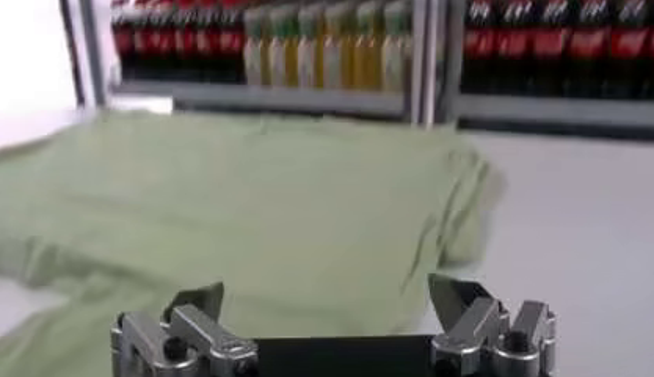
Q1. Work out how far the point at (209,69) is from the camera's viewpoint. Use millimetres.
A1. 890

Q2. Work out how far the point at (52,344) is from the camera's viewpoint. Use millimetres.
A2. 272

Q3. Work out how far the point at (650,292) is from the camera's viewpoint. Use millimetres.
A3. 287

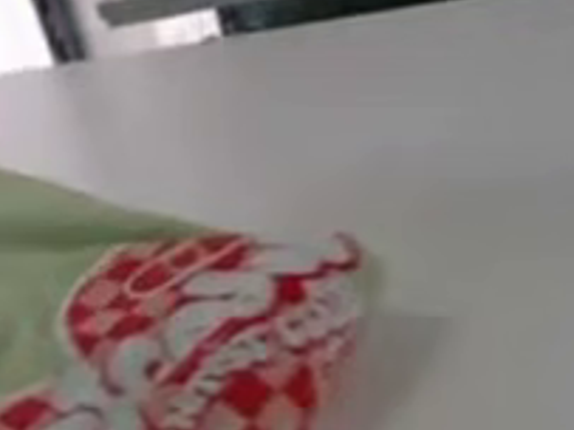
Q4. Work out how far the point at (561,202) is from the camera's viewpoint. Use millimetres.
A4. 351

Q5. Work out how far the point at (202,86) is from the camera's viewpoint. Use millimetres.
A5. 603

Q6. Work out how far the point at (332,270) is from the camera's viewpoint. Use millimetres.
A6. 270

